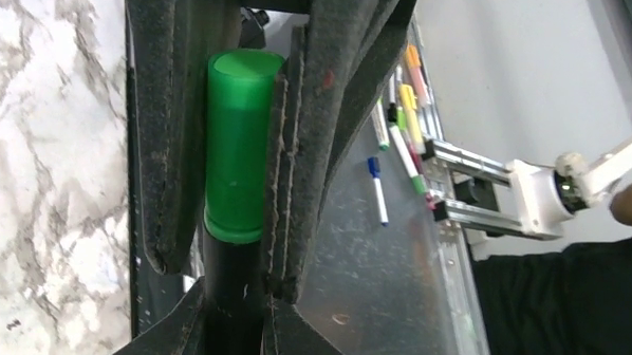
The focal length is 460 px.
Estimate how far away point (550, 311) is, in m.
0.939
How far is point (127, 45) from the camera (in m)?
0.481
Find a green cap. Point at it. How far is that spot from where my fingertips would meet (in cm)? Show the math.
Where the fingertips would meet: at (238, 286), depth ≈ 14.9 cm
Green cap: at (242, 69), depth ≈ 8.0 cm
Forward = object depth − fingertip depth = 8.0 − 14.9 = -6.9 cm
Right of the fingertips ≈ 0.4 cm
Down from the fingertips ≈ -4.6 cm
Total distance = √(forward² + right² + down²) = √((-6.9)² + 0.4² + (-4.6)²) = 8.3 cm
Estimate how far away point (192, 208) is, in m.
0.090
